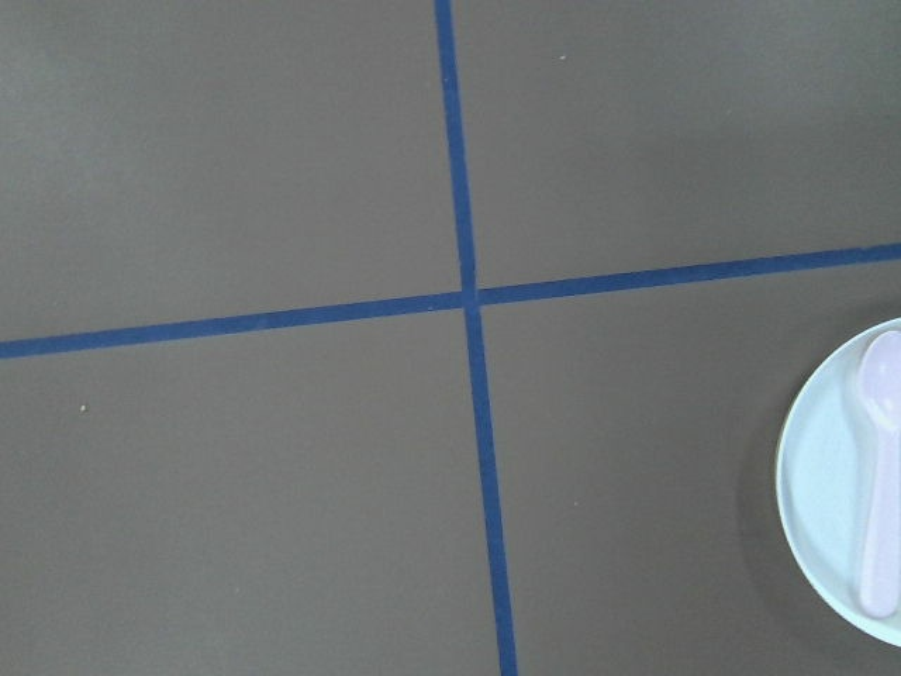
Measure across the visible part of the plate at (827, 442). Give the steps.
Real size ≈ 15.1 cm
Edge pixels: (838, 348), (838, 613)
Size in pixels = 613 − 348 = 265 px
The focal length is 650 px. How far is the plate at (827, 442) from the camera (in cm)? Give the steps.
Distance = focal length × real size ÷ size in pixels = 650 × 15.1 ÷ 265 = 37.0 cm
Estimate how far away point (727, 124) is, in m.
0.39
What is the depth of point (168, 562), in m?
0.38
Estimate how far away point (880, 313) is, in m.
0.39
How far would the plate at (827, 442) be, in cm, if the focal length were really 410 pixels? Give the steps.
Distance = focal length × real size ÷ size in pixels = 410 × 15.1 ÷ 265 = 23.4 cm
